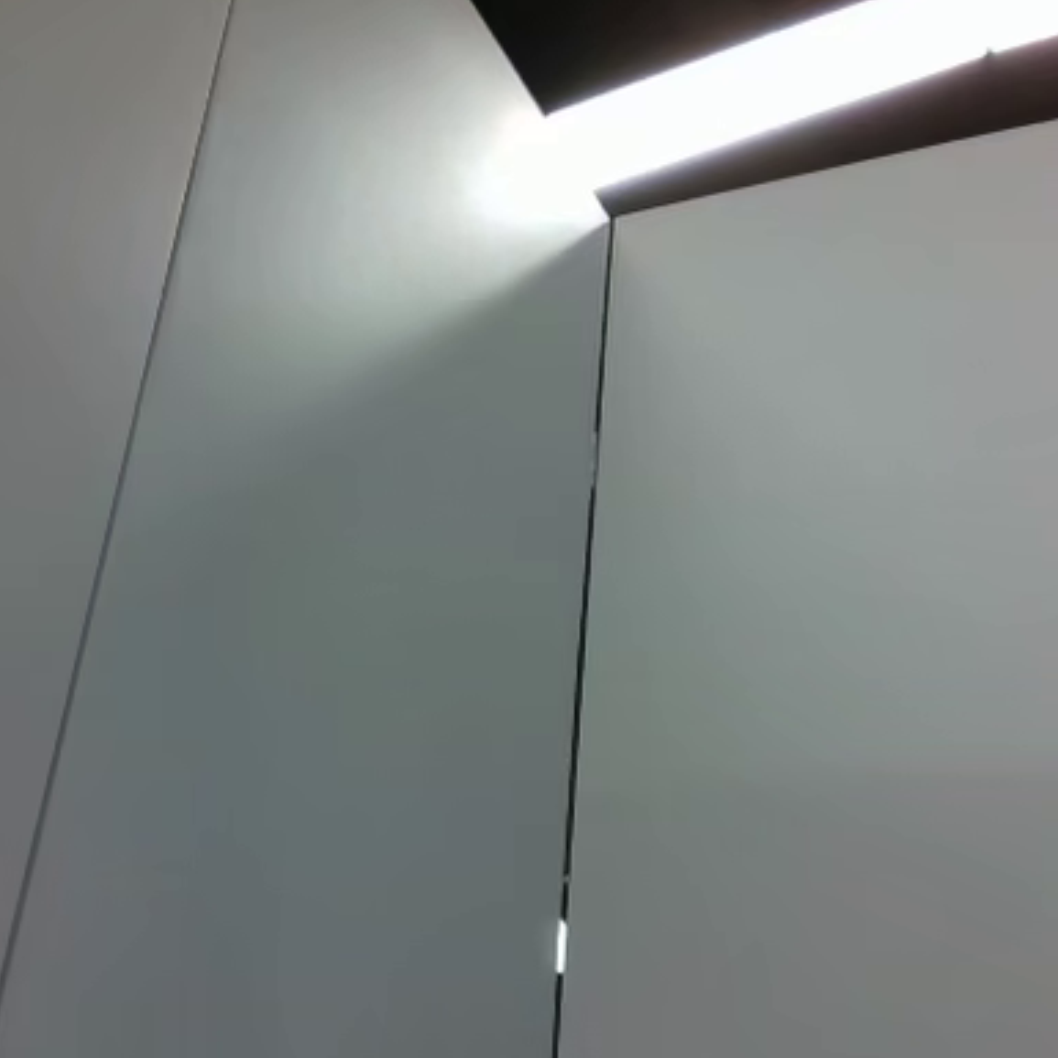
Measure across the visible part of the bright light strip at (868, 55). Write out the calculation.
Real span ≈ 12.2 cm
Edges: (853, 7), (881, 93)
Span in the image = sqrt((881 - 853)^2 + (93 - 7)^2) = 90 px
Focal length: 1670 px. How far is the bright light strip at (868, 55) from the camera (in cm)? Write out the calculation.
Depth = focal length * real span / span in the image = 1670 * 12.2 / 90 = 226.4 cm
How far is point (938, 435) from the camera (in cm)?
92.3
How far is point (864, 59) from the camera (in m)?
2.316
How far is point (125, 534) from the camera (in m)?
0.591
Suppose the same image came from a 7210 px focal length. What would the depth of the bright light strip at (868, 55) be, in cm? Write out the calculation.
Depth = focal length * real span / span in the image = 7210 * 12.2 / 90 = 977.4 cm
